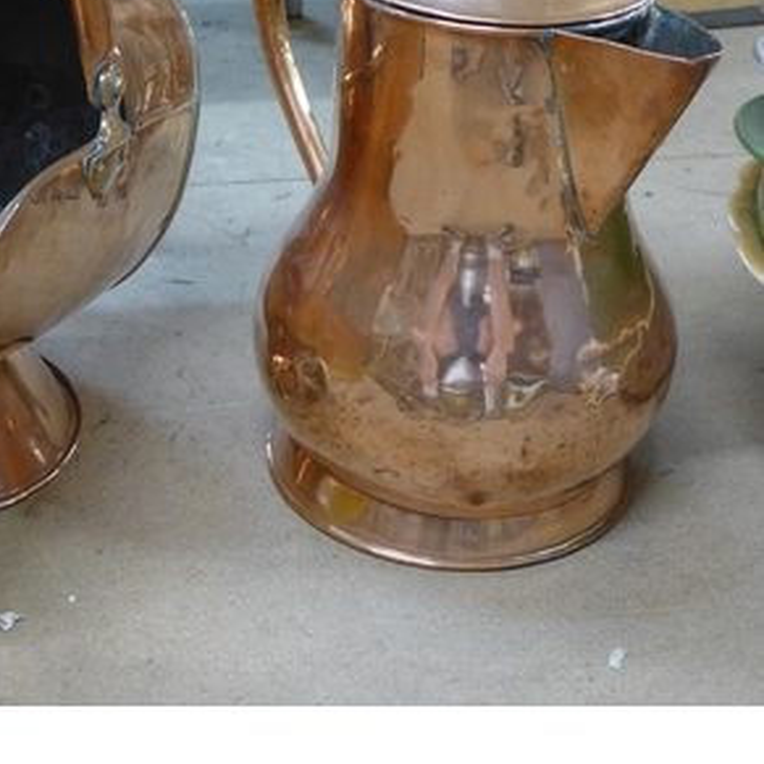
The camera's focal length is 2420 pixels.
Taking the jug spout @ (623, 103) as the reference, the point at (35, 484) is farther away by 17.3 cm.
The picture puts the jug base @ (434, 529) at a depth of 112.6 cm.
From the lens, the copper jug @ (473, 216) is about 106.1 cm away.
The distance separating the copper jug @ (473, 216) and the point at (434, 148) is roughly 3.6 cm.
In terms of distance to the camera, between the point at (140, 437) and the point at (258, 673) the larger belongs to the point at (140, 437).
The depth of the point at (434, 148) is 105.4 cm.
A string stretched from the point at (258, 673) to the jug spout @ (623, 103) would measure 29.6 cm.
